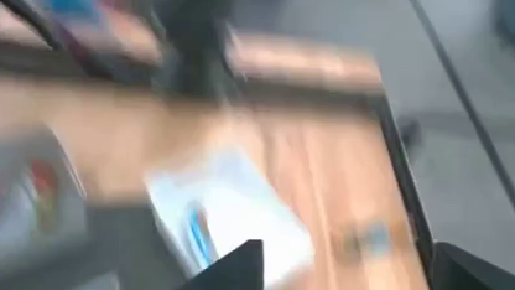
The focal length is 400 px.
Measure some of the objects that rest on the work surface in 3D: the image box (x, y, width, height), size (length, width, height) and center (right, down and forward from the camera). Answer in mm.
small blue object: [364, 223, 27, 32]; [43, 42, 15]; [186, 148, 594] mm

